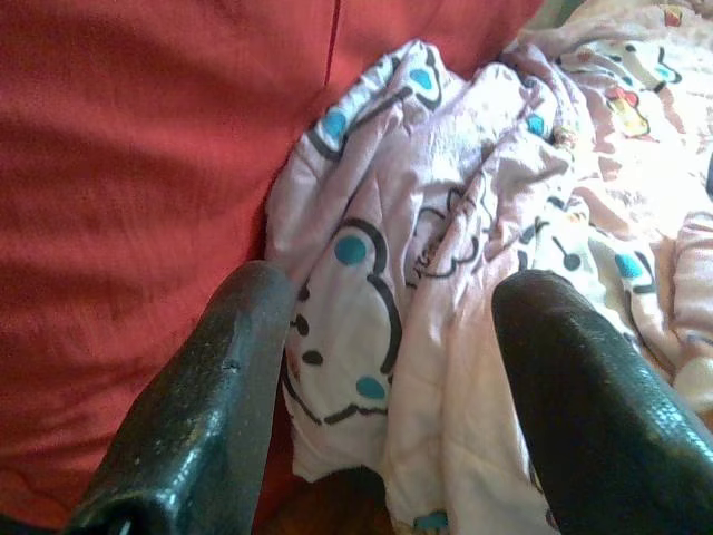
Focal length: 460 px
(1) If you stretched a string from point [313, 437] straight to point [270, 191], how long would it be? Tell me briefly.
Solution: I get 10.1 in.
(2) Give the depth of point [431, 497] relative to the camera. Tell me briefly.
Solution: The camera is 16.1 in from point [431, 497].
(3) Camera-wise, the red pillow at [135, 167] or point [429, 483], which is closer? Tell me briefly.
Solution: The closer one is the red pillow at [135, 167].
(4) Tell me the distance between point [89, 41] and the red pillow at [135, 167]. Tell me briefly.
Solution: My estimate is 2.5 in.
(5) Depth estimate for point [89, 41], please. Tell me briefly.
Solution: The camera is 6.0 in from point [89, 41].
